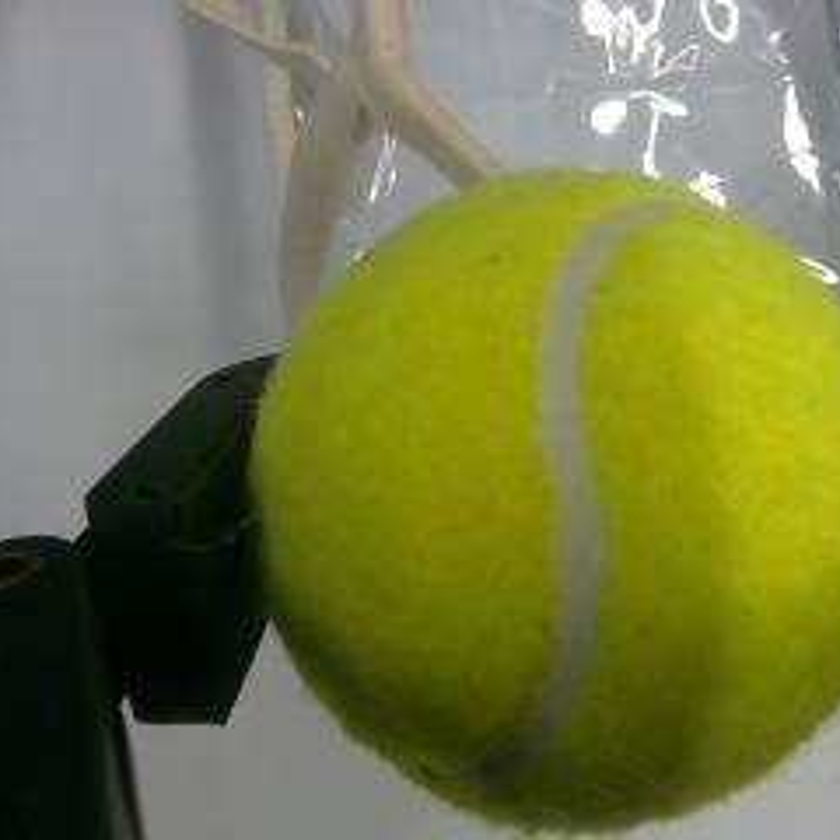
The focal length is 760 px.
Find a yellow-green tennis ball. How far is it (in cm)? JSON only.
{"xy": [579, 474], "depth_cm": 6.2}
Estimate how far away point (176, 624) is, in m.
0.074
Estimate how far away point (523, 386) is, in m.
0.065
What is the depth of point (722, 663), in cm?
6.3
